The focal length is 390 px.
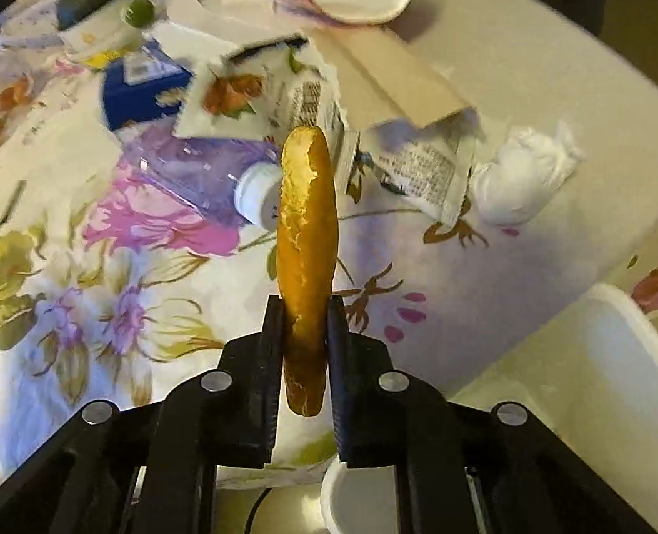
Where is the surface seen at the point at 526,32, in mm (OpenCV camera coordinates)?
(158, -175, 229)

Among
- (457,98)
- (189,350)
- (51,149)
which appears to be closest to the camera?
(457,98)

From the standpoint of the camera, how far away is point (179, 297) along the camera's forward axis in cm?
20.5

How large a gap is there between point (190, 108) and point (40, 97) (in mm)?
426

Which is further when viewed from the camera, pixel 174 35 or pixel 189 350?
pixel 174 35

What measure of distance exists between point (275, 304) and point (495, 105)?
0.186 meters

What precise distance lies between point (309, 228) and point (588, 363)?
0.250 metres

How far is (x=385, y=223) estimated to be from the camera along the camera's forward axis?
7.64 inches

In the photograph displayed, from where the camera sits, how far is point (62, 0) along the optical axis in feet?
0.924

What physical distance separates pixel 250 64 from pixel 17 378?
0.279m

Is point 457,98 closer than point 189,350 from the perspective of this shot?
Yes

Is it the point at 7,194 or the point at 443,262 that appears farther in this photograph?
the point at 7,194

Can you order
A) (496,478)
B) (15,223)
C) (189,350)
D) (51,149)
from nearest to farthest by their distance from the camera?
1. (496,478)
2. (189,350)
3. (15,223)
4. (51,149)

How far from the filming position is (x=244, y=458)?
72 millimetres

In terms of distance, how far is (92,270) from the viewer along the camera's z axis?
23.3cm

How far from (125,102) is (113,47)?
23.1 cm

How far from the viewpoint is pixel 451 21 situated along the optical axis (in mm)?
249

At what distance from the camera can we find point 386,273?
0.183 metres

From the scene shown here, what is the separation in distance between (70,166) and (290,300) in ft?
1.004

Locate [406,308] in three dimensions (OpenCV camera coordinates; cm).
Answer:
(3.5, 2.0, 17.4)

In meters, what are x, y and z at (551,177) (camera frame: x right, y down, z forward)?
(0.104, -0.038, 0.153)

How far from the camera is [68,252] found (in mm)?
246

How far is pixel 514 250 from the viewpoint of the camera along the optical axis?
0.564 ft
